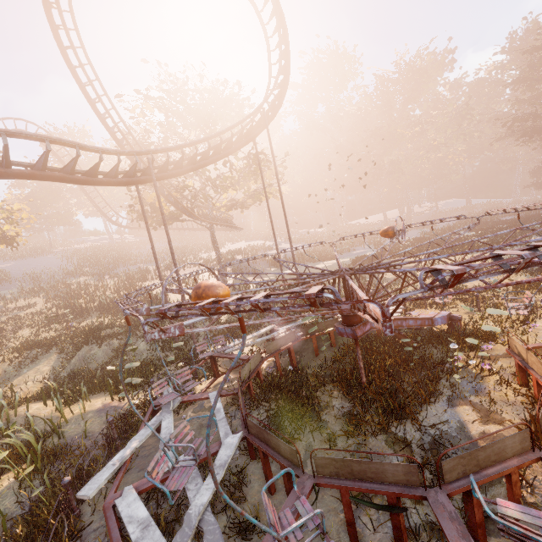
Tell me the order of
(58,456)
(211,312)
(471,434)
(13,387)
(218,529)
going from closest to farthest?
(211,312) < (218,529) < (471,434) < (58,456) < (13,387)

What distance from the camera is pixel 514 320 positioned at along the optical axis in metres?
9.36

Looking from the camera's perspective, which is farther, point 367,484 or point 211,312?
point 367,484

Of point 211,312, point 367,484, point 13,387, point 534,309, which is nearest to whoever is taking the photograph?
point 211,312

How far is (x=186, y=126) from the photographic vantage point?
78.4ft

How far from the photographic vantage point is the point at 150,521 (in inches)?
163

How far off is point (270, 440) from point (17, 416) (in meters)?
11.8

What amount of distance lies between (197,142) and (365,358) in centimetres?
1293

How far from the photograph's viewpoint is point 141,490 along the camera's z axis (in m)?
4.82

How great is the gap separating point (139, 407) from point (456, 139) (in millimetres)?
70223

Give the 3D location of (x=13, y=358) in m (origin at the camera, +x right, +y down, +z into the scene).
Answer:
(-14.40, 4.91, 15.19)

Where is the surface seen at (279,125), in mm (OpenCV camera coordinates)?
(1702, -30733, 57344)

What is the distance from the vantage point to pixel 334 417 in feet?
22.4

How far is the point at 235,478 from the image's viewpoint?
5.93m

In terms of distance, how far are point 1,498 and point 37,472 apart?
2.39ft

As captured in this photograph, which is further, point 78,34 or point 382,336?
point 78,34

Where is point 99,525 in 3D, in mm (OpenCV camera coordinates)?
(-3288, 4879, 5195)

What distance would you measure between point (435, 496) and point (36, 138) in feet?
44.7

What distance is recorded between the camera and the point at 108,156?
6000 cm

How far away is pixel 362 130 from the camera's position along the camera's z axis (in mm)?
57375

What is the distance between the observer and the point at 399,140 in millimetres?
53531

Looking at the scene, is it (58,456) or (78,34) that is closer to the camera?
(58,456)

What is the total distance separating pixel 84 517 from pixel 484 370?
31.8 ft
